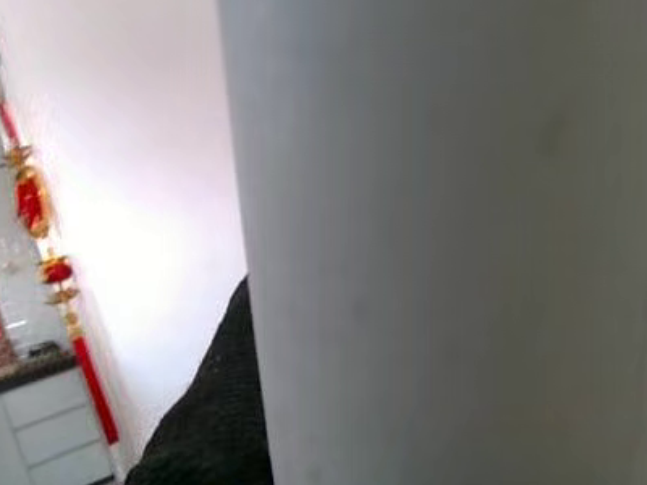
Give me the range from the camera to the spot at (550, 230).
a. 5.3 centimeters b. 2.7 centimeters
a.
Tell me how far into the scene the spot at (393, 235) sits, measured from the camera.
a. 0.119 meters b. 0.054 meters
b.
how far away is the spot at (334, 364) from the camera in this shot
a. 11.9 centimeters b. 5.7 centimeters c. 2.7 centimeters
b.
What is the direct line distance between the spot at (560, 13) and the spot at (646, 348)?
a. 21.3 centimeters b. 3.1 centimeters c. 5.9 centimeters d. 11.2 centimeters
b.
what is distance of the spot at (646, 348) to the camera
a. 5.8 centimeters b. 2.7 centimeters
a.
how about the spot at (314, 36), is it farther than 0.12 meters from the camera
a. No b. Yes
a.
